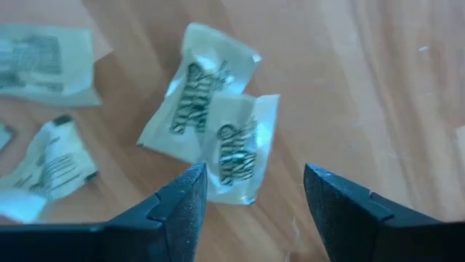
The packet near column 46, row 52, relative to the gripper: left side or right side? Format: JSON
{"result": "left"}
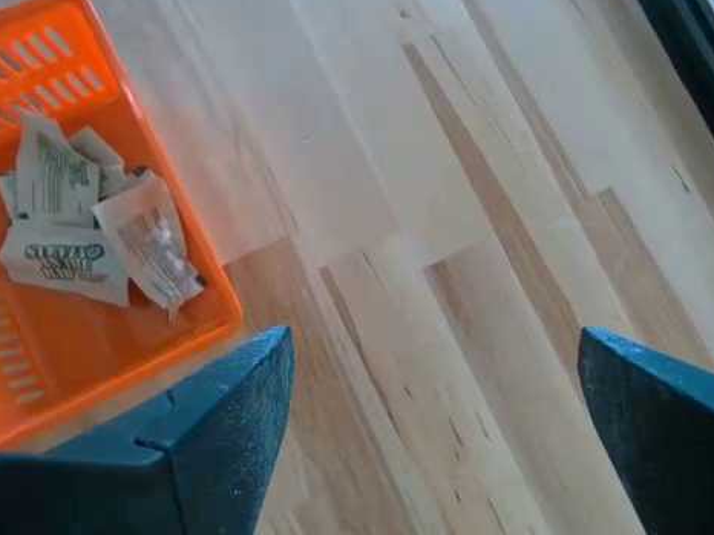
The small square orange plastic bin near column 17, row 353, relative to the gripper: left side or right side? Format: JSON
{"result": "left"}
